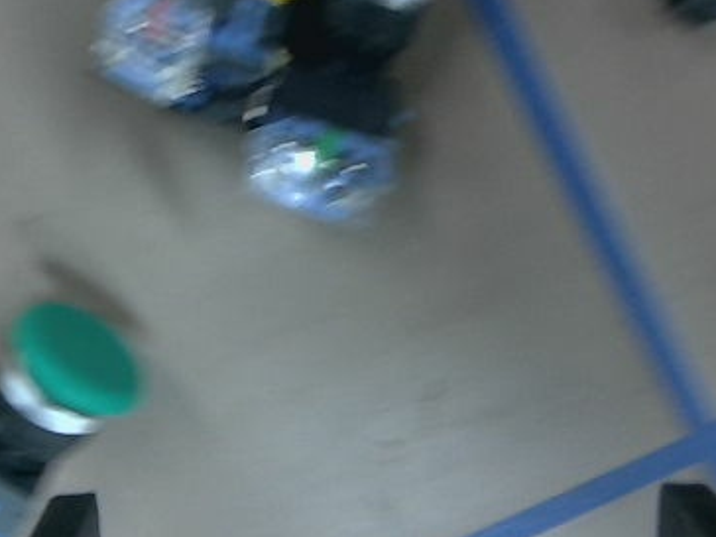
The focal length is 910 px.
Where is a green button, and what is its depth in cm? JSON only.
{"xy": [69, 351], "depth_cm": 23.8}
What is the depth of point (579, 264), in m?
0.272
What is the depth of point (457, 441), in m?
0.282
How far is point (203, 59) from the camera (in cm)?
21.6
